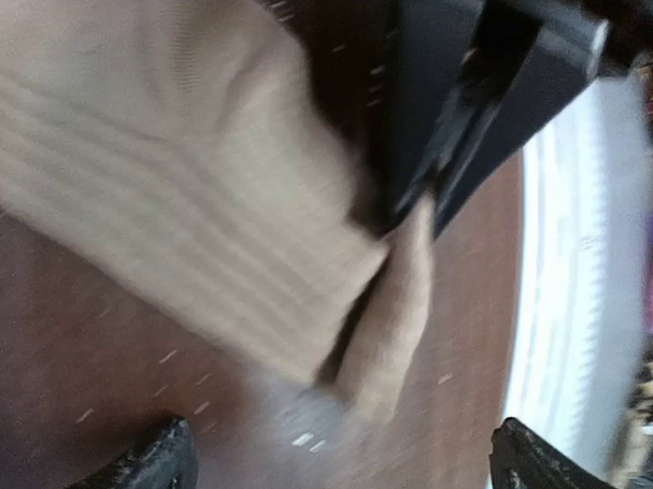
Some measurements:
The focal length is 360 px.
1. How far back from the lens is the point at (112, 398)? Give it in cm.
Roughly 8.6 cm
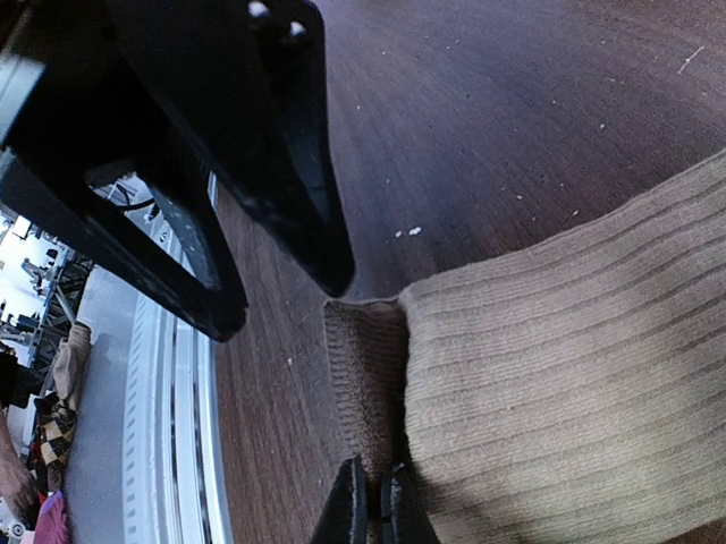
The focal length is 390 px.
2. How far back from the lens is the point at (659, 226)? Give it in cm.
Roughly 7.5 cm
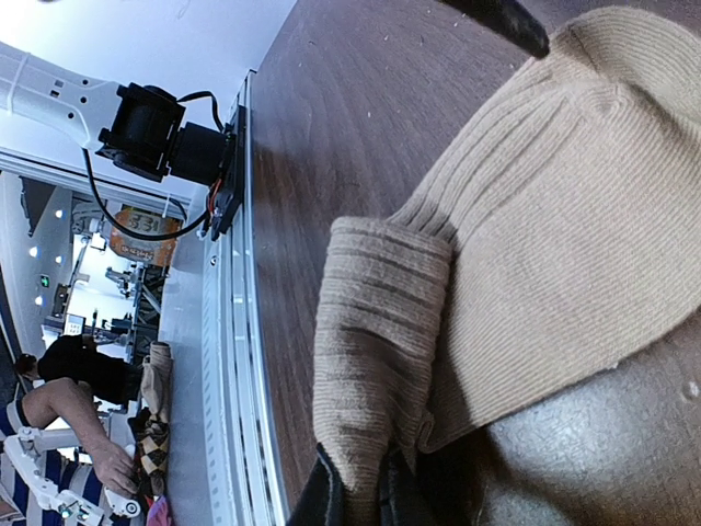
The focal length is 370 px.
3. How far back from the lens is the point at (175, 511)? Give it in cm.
Roughly 34.9 cm
